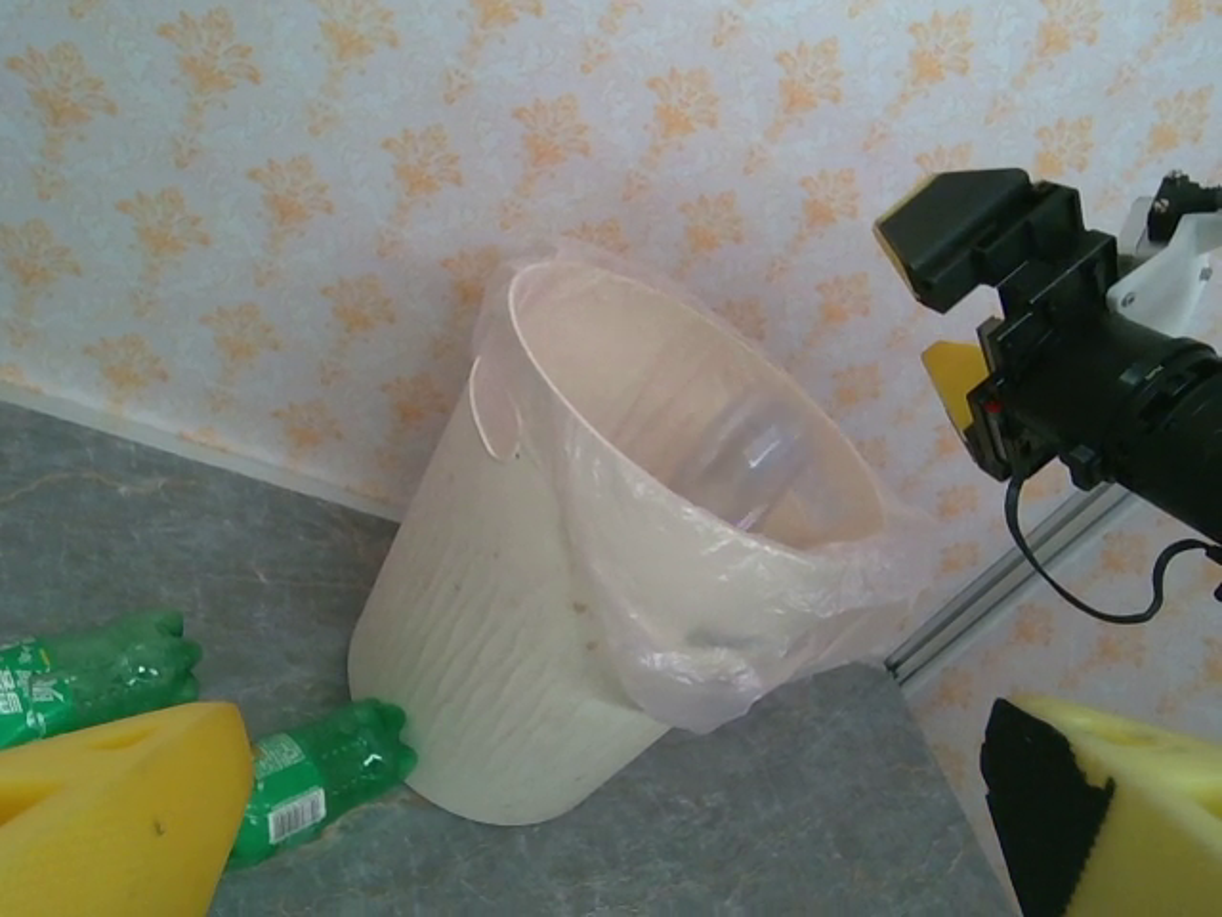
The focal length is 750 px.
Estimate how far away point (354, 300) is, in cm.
58.4
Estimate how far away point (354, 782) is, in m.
0.42
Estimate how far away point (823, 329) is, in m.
0.66
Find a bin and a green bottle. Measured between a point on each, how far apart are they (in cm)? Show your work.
Bin: at (497, 669), depth ≈ 40.9 cm
Green bottle: at (317, 765), depth ≈ 40.6 cm
Offset across the image ≈ 11.0 cm
Depth offset = 40.9 − 40.6 = 0.3 cm
Straight-line distance = √(offset across the image² + depth offset²) = √(11.0² + 0.3²) = 11.0 cm
